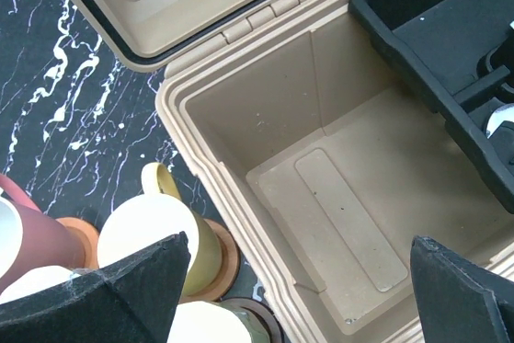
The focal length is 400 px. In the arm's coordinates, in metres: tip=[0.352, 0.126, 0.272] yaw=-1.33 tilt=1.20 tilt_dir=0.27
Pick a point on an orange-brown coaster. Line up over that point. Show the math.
Orange-brown coaster: at (82, 229)
Spot straight below the gripper: (328, 297)
Gap right in the picture: about -0.259 m
Gap up in the picture: about 0.073 m
Picture right, in the arm's axes = (cos(yaw), sin(yaw)) = (cos(-1.33), sin(-1.33)) = (0.238, -0.971)
Picture up, in the arm's axes = (-sin(yaw), cos(yaw)) = (0.971, 0.238)
Move = gap right * picture right + gap up * picture up = -0.259 * (0.238, -0.971) + 0.073 * (0.971, 0.238) = (0.009, 0.269) m
Goal = tip + move = (0.352, 0.126) + (0.009, 0.269) = (0.361, 0.395) m
Length of the move = sqrt(0.009^2 + 0.269^2) = 0.269 m
Lined up already (within 0.02 m)? 0.269 >= 0.02, so no
